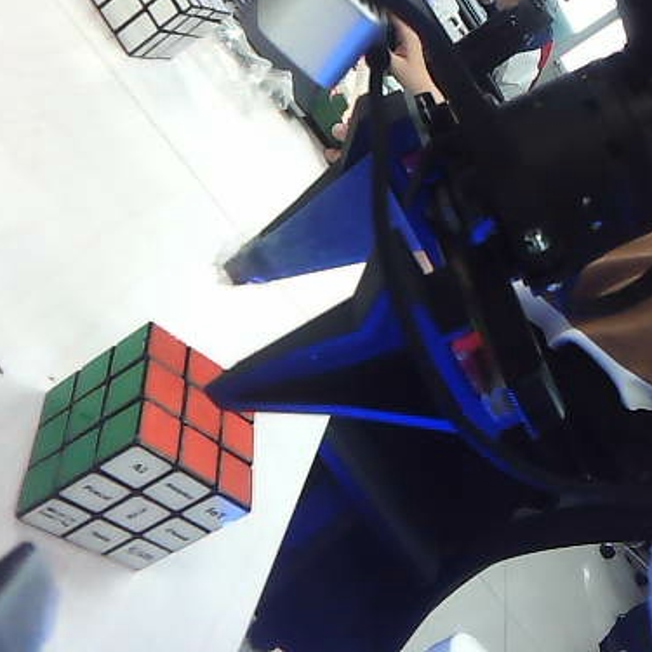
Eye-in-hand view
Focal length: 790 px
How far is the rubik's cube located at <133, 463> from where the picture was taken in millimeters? 264 mm
